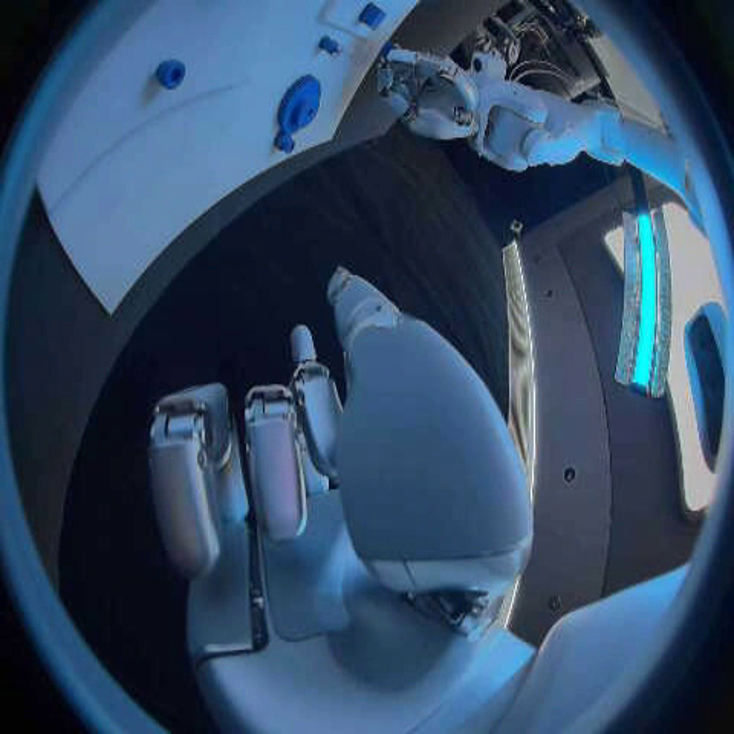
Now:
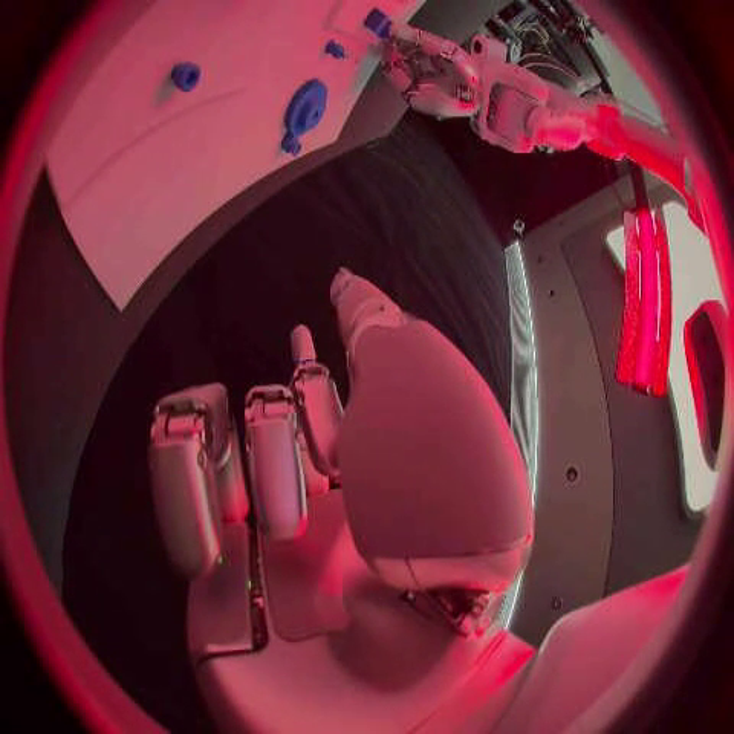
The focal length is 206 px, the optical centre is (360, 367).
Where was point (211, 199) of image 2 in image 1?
[202, 199]
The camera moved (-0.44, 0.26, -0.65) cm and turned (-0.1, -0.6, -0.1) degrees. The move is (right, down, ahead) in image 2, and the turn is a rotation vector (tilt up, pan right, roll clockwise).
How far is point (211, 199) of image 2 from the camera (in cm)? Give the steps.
Same point in image 1: (202, 199)
Lens distortion: too large to triangulate
Depth: about 14.8 cm
